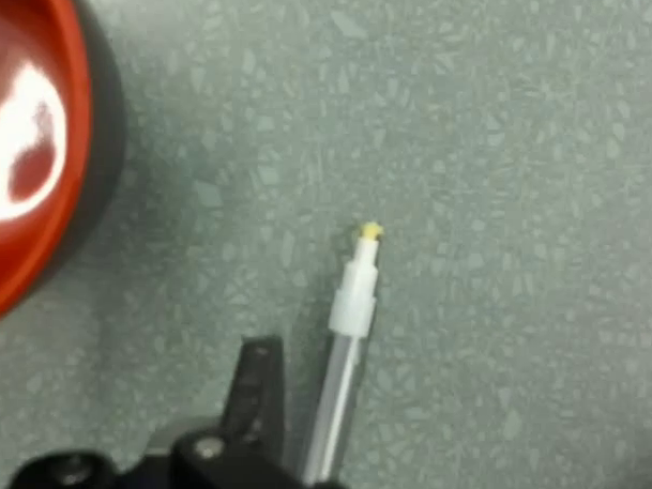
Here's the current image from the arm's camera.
Q1. distance from the spot at column 123, row 141 to the spot at column 520, row 431?
A. 0.500 m
B. 0.207 m
C. 0.322 m
D. 0.133 m
A1. D

Q2. Q: distance between the spot at column 132, row 48 and the spot at column 381, row 431?
A. 0.238 m
B. 0.122 m
A2. B

Q3. How distant is the spot at column 302, row 44 from the spot at column 242, row 353?
A. 0.093 m
B. 0.055 m
A3. A

